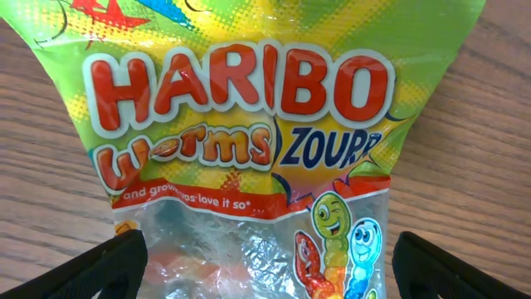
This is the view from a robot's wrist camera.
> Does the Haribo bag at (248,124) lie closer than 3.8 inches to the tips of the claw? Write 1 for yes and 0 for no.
1
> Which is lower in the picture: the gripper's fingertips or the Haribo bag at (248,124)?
the gripper's fingertips
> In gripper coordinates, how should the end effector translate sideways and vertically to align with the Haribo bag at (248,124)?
left by 0.2 inches / up by 1.4 inches
